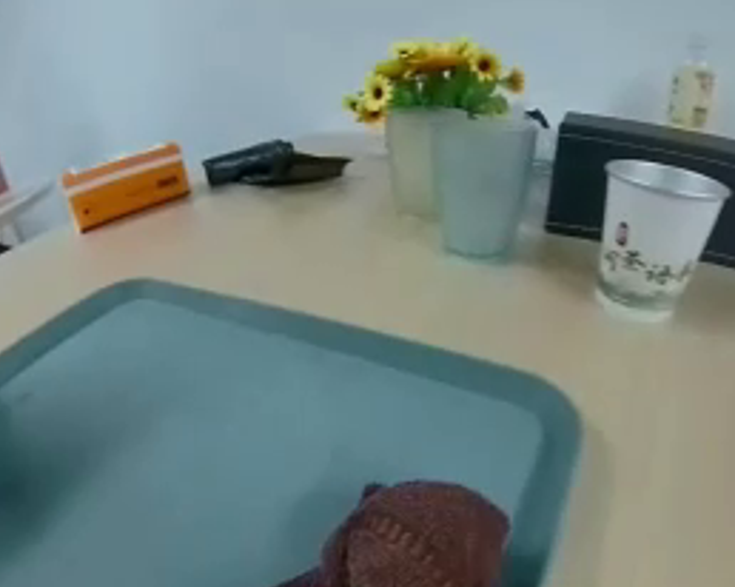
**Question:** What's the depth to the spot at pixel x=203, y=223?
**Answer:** roughly 47cm

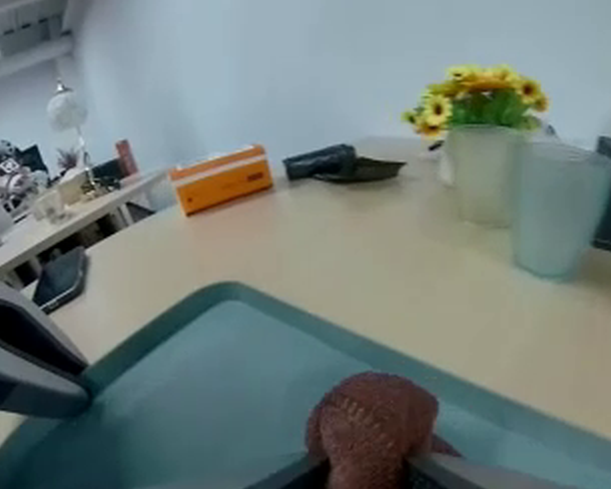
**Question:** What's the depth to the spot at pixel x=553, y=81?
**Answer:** roughly 48cm

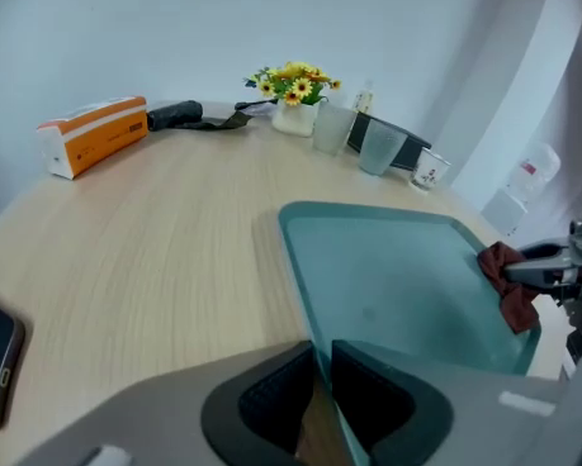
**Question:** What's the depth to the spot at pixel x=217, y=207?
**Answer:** roughly 19cm

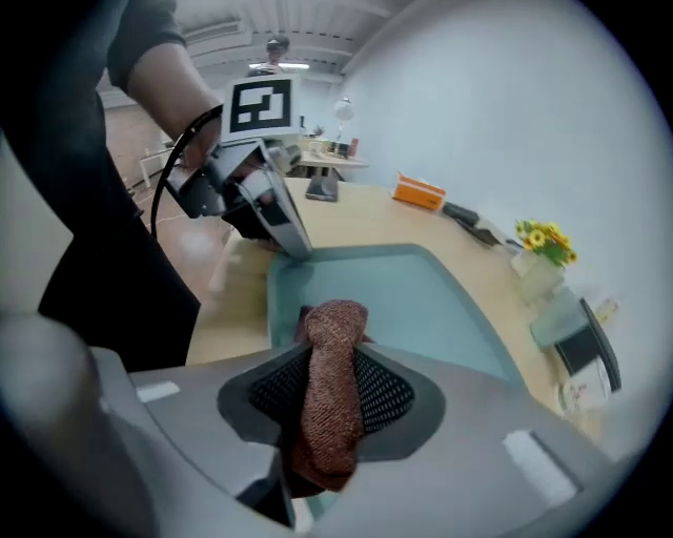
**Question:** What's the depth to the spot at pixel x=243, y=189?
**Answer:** roughly 13cm

